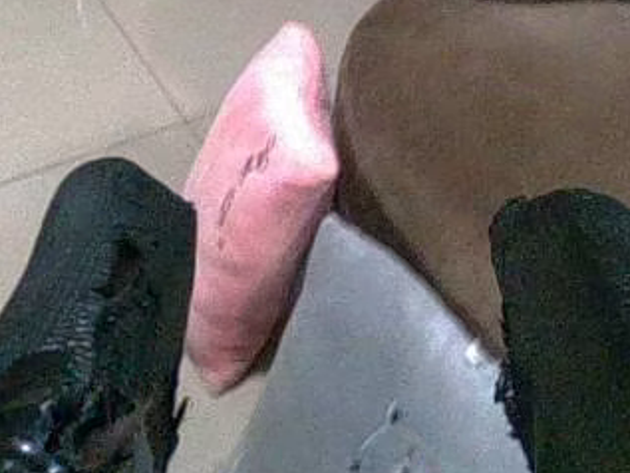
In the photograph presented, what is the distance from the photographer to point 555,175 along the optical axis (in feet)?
2.338

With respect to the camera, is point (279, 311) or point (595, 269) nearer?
point (595, 269)

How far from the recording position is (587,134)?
74.2 centimetres

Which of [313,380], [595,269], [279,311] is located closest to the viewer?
[595,269]

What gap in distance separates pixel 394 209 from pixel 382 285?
93mm

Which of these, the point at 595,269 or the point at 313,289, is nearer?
the point at 595,269

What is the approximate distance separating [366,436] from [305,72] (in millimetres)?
416

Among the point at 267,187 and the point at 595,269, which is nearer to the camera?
the point at 595,269

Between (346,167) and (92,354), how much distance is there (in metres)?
0.737

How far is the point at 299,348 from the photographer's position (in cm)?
71.7

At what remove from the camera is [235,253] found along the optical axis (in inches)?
34.39

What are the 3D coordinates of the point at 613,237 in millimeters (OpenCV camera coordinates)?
(30, 0, 83)

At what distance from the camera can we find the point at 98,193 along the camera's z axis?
3.38 inches

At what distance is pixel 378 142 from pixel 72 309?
0.716 meters

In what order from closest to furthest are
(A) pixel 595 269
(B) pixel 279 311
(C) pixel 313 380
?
(A) pixel 595 269 < (C) pixel 313 380 < (B) pixel 279 311

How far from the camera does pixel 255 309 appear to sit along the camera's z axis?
0.923m

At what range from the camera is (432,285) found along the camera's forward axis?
71.7cm

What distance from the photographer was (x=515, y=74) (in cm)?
79.5

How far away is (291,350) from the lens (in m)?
0.728

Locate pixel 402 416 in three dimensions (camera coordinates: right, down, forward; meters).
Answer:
(0.065, 0.133, 0.629)

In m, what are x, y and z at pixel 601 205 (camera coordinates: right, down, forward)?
(0.031, -0.004, 0.090)

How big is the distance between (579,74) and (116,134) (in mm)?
740

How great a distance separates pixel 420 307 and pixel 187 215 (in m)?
0.579
